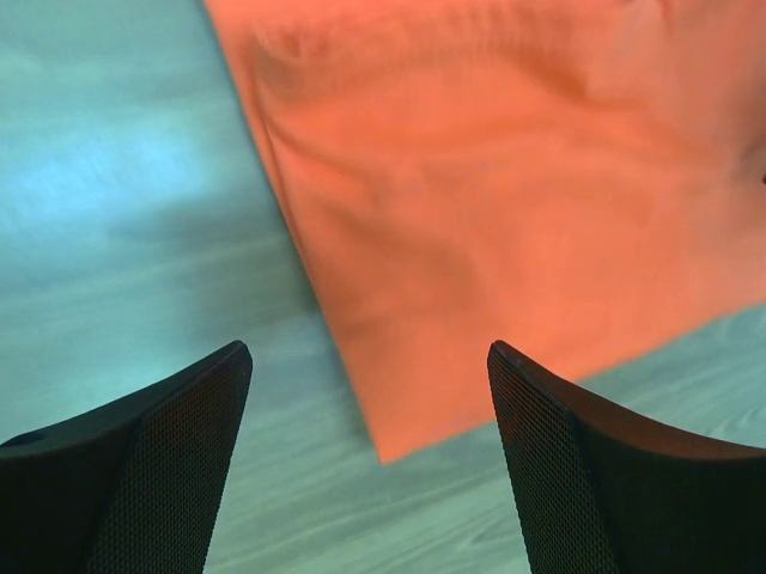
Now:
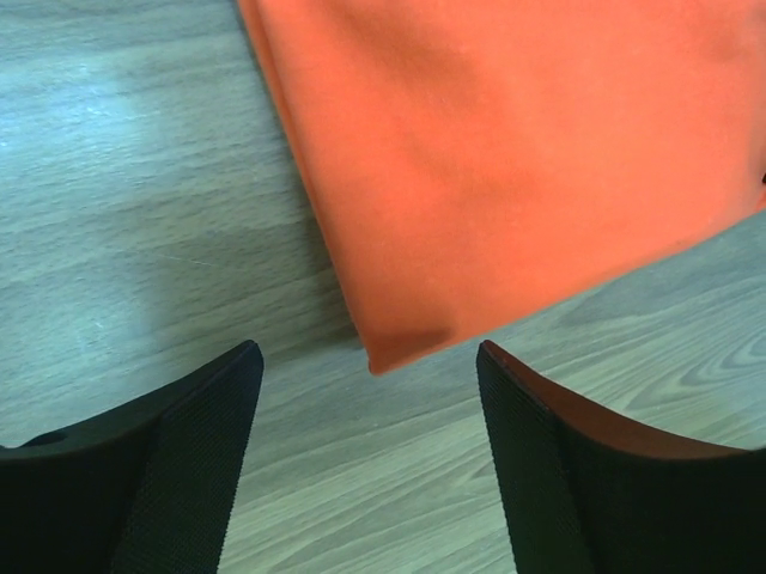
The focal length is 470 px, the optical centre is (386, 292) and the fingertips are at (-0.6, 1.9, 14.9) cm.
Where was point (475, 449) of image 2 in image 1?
[474, 518]
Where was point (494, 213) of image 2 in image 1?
[467, 345]
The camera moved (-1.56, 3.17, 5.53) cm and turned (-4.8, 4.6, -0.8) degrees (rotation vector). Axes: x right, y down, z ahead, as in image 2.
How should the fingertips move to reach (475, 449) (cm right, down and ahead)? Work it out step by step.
In image 1: (474, 518)
Lens distortion: small
With the camera's turn undone = (474, 518) rotated by (4.8, -4.6, 0.8) degrees = (430, 470)
Disparity in x = 430 - 475 = -45 px
Pixels from centre = 430 - 386 = 44 px
Depth = (focal length * move right - pixels from centre * move ahead) / disparity = (470 * (-1.56) - 44 * 5.53) / (-45) = (-733.2 - 243.32) / (-45) = -976.52 / (-45) = 21.7 cm
Right of the camera = (x - centre x) * depth / focal length = (475 - 386) * 21.7 / 470 = 4.1 cm
Down from the camera = (y - centre y) * depth / focal length = (449 - 292) * 21.7 / 470 = 7.2 cm
Offset = (right, down, depth) - fingertips = (4.1, 7.2, 21.7) - (-0.6, 1.9, 14.9) = (4.7, 5.3, 6.8) cm
Between the fingers? no
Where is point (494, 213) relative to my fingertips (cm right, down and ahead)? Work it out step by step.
In image 1: (467, 345)
Lens distortion: small
With the camera's turn undone = (467, 345) rotated by (4.8, -4.6, 0.8) degrees = (428, 306)
Disparity in y = 306 - 213 = 93 px
Pixels from centre = 306 - 292 = 14 px
Depth = (focal length * move down - pixels from centre * move ahead) / disparity = (470 * 3.17 - 14 * 5.53) / 93 = (1489.9 - 77.42) / 93 = 1412.48 / 93 = 15.2 cm
Right of the camera = (x - centre x) * depth / focal length = (494 - 386) * 15.2 / 470 = 3.5 cm
Down from the camera = (y - centre y) * depth / focal length = (213 - 292) * 15.2 / 470 = -2.6 cm
Offset = (right, down, depth) - fingertips = (3.5, -2.6, 15.2) - (-0.6, 1.9, 14.9) = (4.1, -4.5, 0.3) cm
Between the fingers? no
